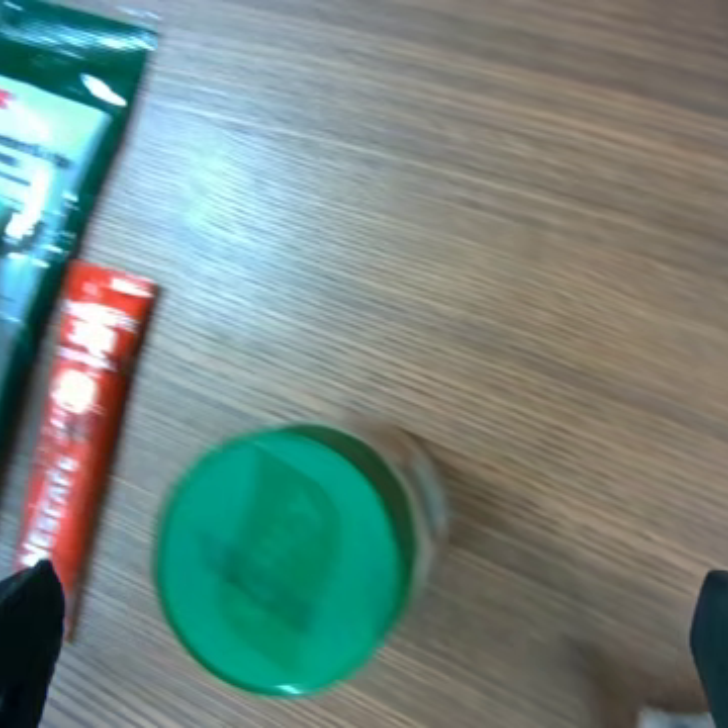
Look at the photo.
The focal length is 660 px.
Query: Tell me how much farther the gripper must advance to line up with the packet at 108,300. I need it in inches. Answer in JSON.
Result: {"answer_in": 6.9}
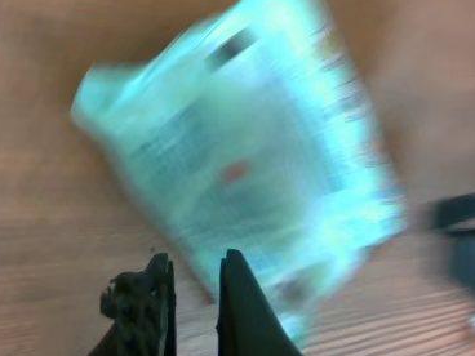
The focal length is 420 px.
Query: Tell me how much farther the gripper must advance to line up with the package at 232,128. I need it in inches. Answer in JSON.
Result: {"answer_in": 1.6}
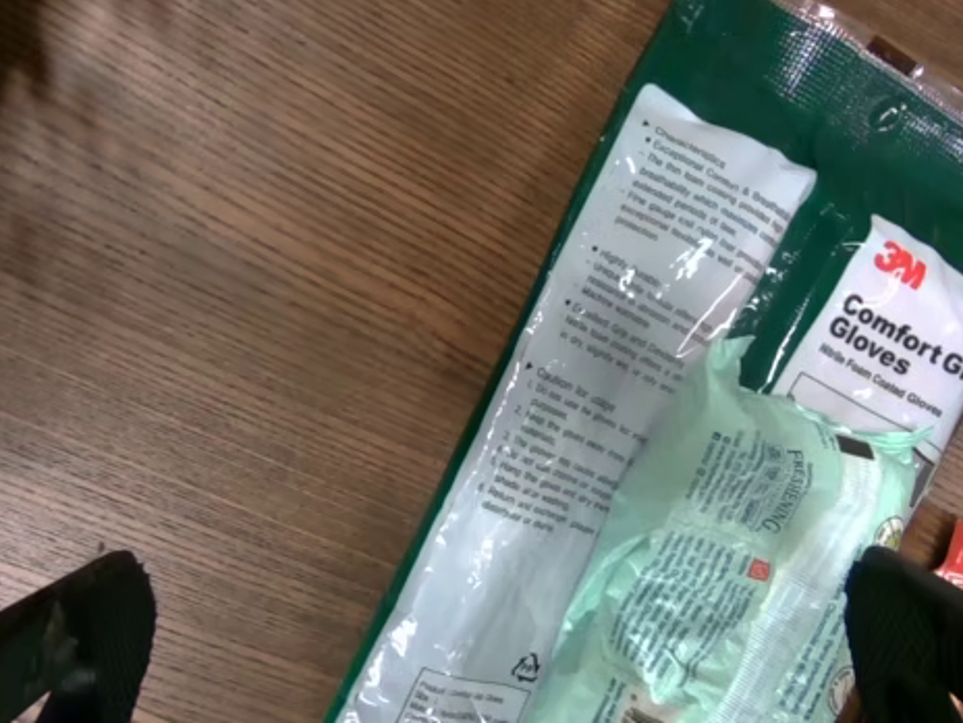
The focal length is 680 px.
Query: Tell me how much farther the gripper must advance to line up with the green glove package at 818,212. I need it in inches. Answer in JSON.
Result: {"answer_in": 4.2}
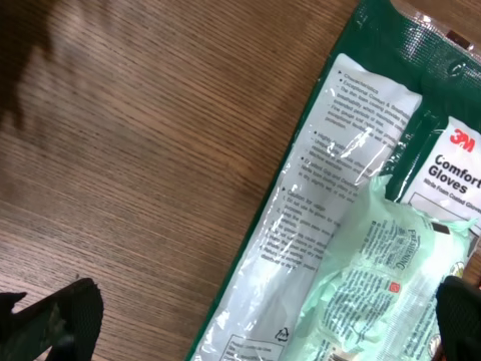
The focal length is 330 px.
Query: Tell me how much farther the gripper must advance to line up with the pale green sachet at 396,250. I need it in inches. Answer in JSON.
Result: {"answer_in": 1.9}
